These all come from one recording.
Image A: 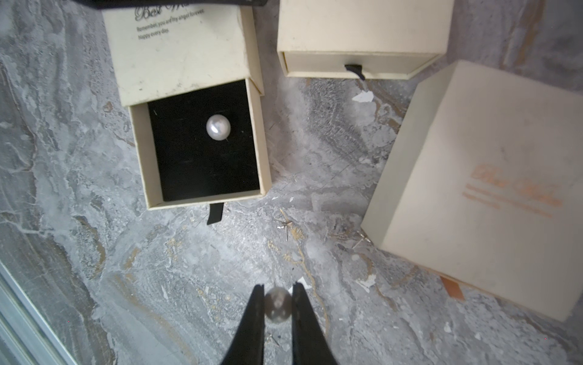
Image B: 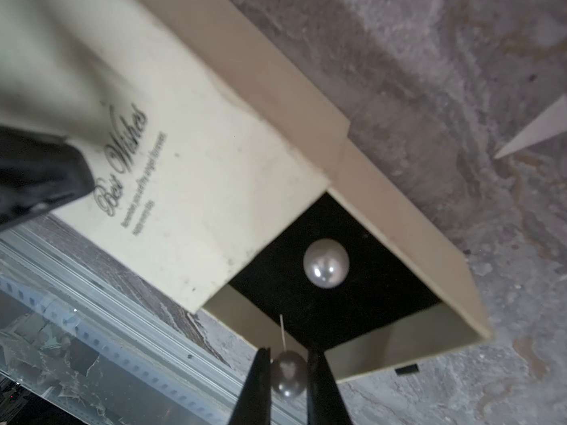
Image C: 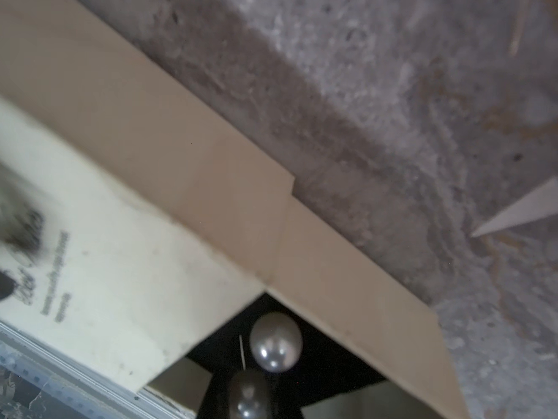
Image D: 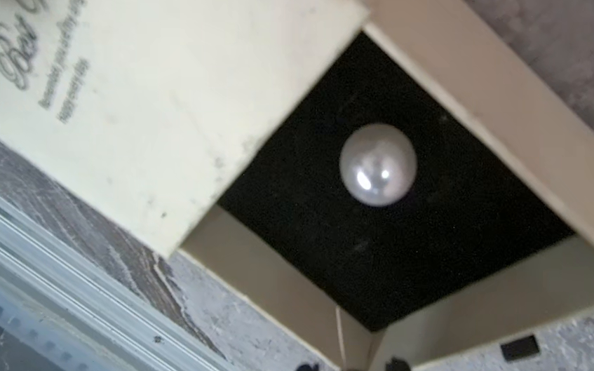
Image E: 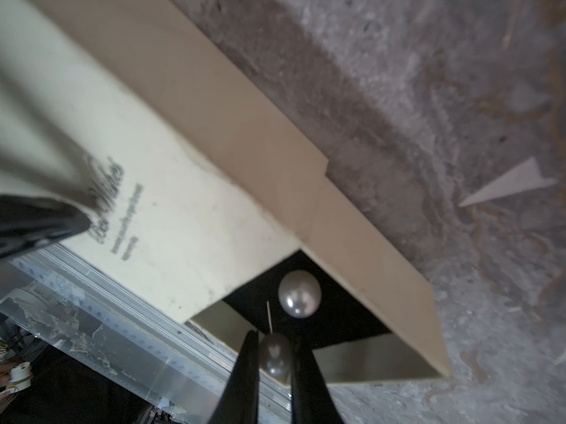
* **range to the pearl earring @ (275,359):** 9 centimeters
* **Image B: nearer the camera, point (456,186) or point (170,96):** point (170,96)
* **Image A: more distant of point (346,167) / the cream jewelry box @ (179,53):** point (346,167)
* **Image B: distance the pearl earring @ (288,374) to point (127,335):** 21 centimeters
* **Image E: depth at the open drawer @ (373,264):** 7 centimeters
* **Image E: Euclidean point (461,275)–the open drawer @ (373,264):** 4 centimeters
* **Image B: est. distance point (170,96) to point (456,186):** 9 centimeters
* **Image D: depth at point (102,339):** 27 centimeters
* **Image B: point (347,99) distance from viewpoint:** 8 centimeters
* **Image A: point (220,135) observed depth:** 12 centimeters
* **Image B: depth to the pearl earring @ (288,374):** 8 centimeters
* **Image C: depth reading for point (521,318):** 9 centimeters
